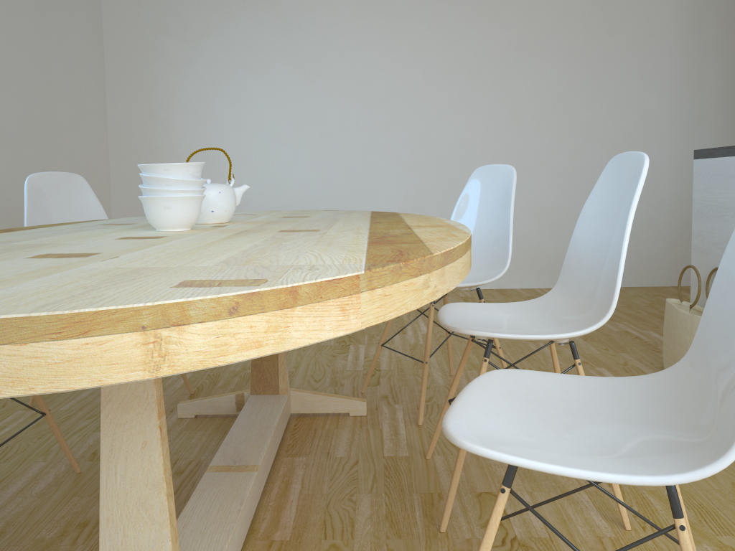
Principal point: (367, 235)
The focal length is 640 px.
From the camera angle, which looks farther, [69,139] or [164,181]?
[69,139]

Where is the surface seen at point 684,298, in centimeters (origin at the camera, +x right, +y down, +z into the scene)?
(221, 44, 443)

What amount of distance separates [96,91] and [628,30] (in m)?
4.01

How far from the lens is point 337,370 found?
2845 millimetres

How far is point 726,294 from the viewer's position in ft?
3.31

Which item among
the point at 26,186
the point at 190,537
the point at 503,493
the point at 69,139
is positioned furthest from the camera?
the point at 69,139

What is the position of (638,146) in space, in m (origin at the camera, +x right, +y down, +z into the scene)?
(2.08, -0.68, 4.87)

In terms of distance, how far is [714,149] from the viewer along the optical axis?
250 cm

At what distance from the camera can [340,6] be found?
4.81m

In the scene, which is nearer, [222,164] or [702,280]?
[702,280]

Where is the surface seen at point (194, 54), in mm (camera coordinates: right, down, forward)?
(-1323, -1379, 4848)

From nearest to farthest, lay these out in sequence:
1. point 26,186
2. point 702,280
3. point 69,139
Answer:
point 26,186
point 702,280
point 69,139

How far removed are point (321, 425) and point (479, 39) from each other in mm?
3535

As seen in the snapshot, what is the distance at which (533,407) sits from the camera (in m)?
1.05

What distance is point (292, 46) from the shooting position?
4.84 m

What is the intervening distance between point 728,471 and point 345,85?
12.3ft

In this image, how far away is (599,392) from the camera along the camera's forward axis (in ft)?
3.60

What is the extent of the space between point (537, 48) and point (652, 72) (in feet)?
2.91

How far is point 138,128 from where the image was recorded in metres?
4.90

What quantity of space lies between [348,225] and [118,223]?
2.39 feet

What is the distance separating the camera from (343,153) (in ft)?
16.1

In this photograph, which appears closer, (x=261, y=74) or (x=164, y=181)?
(x=164, y=181)

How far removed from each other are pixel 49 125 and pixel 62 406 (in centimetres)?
225
